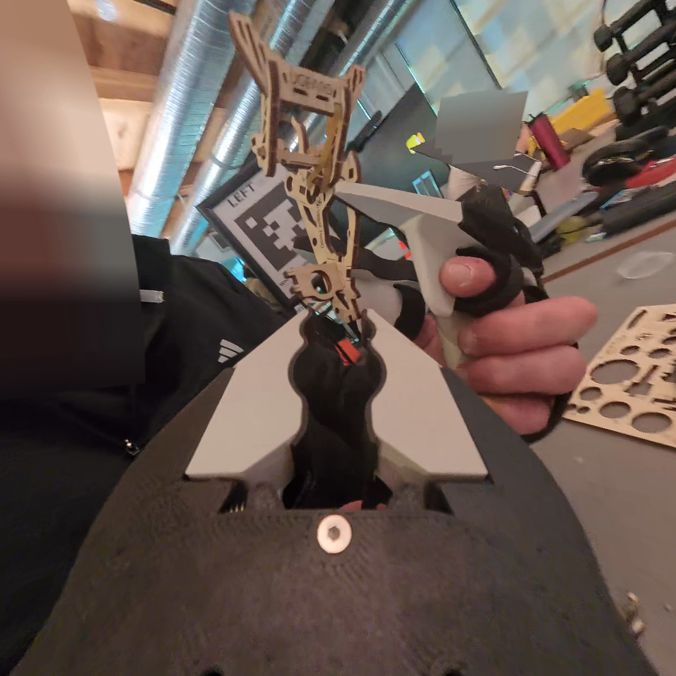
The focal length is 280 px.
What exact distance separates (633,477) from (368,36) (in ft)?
15.421

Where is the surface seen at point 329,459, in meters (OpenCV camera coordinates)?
(-0.010, 0.135, 0.314)

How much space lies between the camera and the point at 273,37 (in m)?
2.417

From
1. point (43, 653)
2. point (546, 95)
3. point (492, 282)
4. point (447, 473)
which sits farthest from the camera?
point (546, 95)

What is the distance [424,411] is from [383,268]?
0.129 meters

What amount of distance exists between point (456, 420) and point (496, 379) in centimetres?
8.4

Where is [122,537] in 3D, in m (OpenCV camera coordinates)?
(-0.040, 0.037, 0.052)

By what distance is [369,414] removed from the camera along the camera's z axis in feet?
0.254

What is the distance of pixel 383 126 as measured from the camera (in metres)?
3.073

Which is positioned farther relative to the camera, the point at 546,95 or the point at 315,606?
the point at 546,95

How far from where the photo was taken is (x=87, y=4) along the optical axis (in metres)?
1.936

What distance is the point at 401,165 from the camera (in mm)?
3175

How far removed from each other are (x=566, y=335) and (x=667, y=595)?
0.146 m

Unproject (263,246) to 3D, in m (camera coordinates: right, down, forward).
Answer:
(-0.177, -0.217, 0.675)

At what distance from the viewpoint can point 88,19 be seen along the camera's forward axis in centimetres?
201.0

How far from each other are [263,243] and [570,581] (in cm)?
71.5

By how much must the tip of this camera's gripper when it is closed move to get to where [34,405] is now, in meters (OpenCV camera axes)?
(-0.224, 0.064, 0.057)

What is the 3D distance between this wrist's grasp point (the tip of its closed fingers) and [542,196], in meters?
1.157

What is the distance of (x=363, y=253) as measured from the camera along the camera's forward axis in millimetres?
182

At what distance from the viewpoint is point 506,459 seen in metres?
0.066

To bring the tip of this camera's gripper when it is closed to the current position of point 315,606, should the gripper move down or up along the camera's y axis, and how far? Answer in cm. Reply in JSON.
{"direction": "down", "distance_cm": 5.4}

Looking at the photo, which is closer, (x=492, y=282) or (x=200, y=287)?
(x=492, y=282)

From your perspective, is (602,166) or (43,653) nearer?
(43,653)

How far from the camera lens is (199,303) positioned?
333 millimetres

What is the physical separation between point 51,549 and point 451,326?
0.921 feet

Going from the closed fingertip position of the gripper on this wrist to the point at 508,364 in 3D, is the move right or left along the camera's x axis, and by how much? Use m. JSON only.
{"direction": "right", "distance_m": 0.085}

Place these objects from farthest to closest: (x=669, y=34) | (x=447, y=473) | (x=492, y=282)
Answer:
(x=669, y=34), (x=492, y=282), (x=447, y=473)
